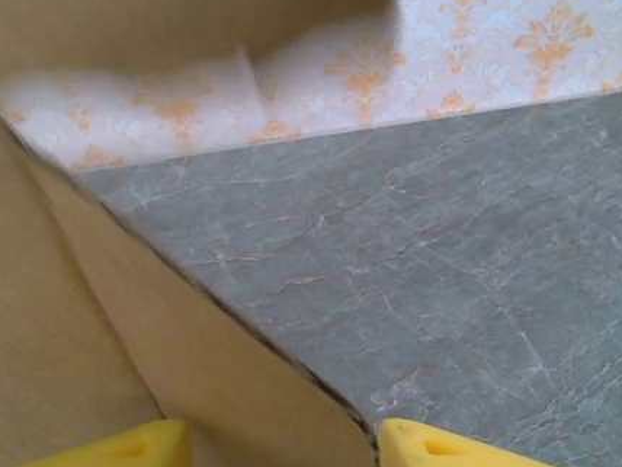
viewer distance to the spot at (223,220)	37 cm
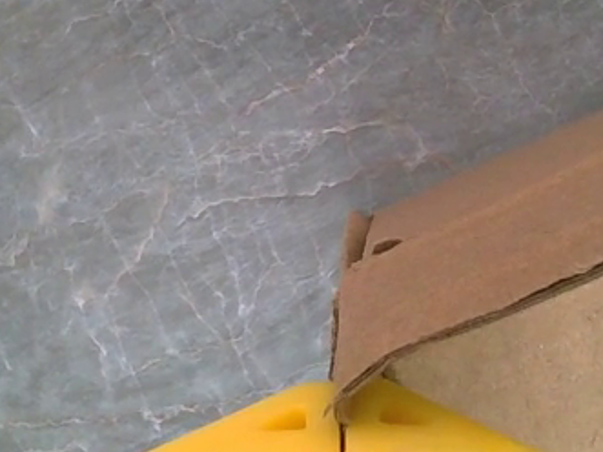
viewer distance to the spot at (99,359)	31 cm
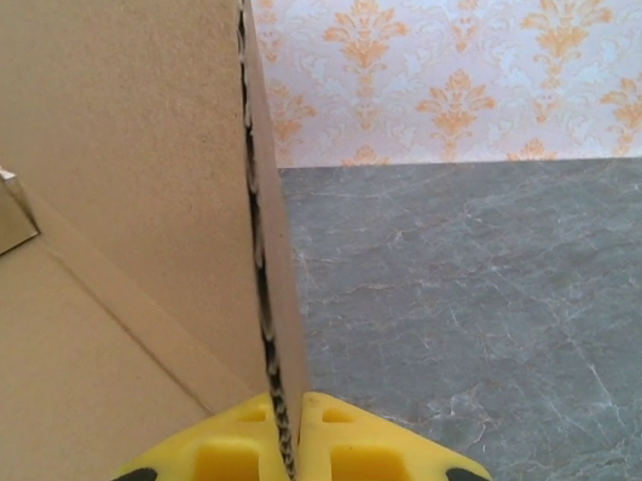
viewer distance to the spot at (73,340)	26 cm
